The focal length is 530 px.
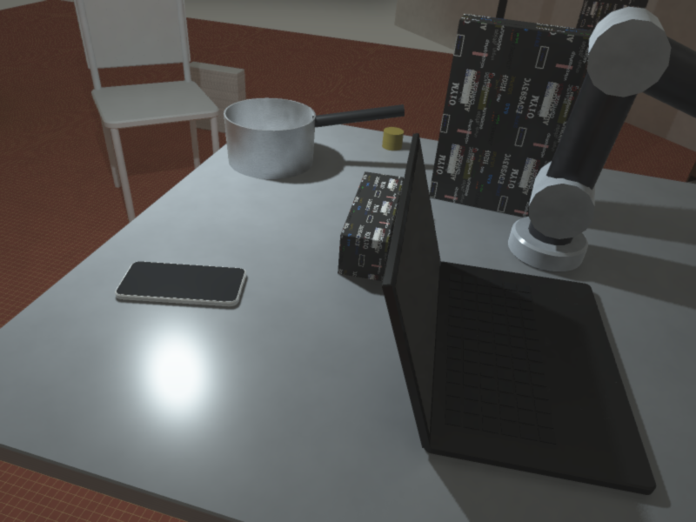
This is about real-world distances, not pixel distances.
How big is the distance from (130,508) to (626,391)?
1.139 meters

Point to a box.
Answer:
(370, 227)

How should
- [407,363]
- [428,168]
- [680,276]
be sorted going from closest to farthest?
[407,363]
[680,276]
[428,168]

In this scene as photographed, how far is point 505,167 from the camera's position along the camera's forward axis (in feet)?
2.901

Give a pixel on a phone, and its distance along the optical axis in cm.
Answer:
[182, 284], 70.0 cm

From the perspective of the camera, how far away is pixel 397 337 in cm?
44.3

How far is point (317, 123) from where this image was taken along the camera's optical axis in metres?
0.991

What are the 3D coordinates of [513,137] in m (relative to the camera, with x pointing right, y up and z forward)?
(0.268, 0.199, 0.854)

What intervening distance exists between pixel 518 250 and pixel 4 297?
1769 millimetres

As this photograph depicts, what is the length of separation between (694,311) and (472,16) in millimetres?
540

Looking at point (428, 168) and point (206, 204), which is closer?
point (206, 204)

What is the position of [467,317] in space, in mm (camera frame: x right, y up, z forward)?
(153, -72, 676)

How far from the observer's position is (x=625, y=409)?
0.570 m

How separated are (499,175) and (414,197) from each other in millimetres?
375

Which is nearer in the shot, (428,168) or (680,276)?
(680,276)

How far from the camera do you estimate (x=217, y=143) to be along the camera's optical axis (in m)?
2.204

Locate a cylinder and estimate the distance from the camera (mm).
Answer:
(392, 138), 1104 mm

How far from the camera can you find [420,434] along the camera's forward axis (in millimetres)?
507

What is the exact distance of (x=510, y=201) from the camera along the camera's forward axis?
0.914m

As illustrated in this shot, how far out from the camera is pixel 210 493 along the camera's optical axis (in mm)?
474
